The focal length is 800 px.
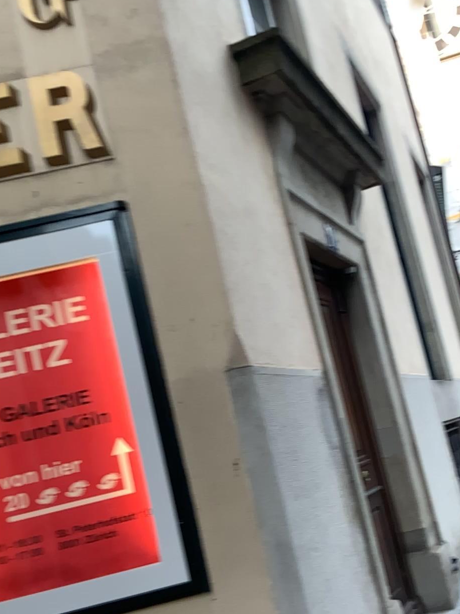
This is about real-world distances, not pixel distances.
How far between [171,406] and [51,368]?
486 mm

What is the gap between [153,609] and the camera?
2.77 m

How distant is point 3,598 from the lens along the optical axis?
9.41ft

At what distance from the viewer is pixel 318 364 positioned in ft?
12.6

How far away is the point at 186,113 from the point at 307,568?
5.95 ft

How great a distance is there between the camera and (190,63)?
11.2 ft

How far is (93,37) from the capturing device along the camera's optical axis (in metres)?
3.16

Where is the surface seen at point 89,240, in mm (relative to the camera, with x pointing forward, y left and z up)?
(2990, 512, 240)

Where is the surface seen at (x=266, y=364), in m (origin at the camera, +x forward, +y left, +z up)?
(3.26, -0.15, -0.24)

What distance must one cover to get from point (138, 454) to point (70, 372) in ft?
1.37

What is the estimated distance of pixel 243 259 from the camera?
3371 millimetres

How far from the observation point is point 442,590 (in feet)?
15.5

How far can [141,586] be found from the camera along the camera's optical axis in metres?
2.75

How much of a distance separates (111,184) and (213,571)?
1466 mm

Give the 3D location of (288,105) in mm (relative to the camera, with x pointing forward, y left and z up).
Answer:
(4264, -310, 1057)

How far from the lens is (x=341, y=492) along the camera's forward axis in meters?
3.63
